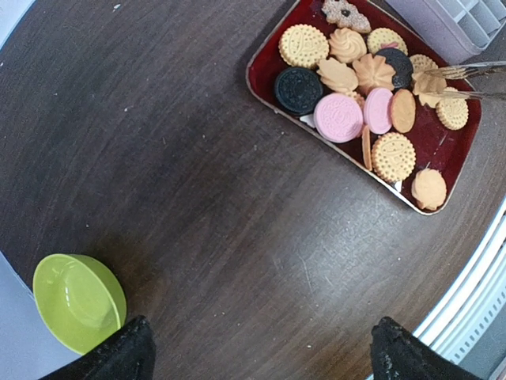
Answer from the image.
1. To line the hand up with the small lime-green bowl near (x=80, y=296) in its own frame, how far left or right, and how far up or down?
left: 20.4cm, down: 11.2cm
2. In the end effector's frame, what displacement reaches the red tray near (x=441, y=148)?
right: 19.5cm, up: 3.7cm, forward: 18.1cm
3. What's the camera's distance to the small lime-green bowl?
23.8cm
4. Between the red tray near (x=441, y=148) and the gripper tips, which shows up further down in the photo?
the gripper tips
